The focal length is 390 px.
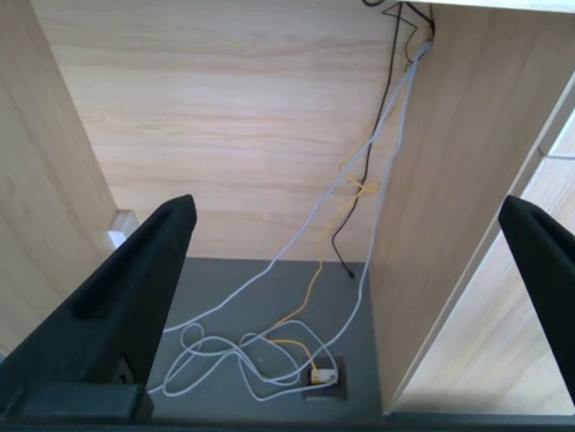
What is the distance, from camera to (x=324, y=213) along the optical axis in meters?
1.079

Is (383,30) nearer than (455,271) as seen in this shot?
No

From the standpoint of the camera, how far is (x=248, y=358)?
3.400 feet

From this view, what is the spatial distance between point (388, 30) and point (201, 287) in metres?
0.817

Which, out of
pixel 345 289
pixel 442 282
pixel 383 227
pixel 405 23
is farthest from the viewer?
pixel 345 289

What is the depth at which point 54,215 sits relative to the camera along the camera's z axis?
0.852m

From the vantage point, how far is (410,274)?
2.527ft

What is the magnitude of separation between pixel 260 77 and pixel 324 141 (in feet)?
0.649

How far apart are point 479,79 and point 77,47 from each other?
73.9cm

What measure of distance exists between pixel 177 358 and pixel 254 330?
0.202 metres

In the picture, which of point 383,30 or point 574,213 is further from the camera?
point 383,30

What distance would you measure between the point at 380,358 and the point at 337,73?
26.79 inches

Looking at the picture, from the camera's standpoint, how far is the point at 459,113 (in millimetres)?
563

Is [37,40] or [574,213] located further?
[37,40]

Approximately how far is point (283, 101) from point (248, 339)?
61.0cm

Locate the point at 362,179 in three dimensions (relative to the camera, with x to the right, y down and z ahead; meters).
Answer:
(0.184, -0.087, 0.981)

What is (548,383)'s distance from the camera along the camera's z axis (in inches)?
27.81

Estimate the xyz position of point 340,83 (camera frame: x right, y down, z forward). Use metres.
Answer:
(0.109, -0.268, 0.823)

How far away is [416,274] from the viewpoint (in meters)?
0.735

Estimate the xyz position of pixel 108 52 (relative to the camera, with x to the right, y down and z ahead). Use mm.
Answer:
(-345, -317, 824)

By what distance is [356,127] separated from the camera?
2.918 feet

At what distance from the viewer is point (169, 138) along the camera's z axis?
3.125 feet

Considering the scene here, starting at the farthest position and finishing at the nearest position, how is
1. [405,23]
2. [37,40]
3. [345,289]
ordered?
[345,289] → [37,40] → [405,23]
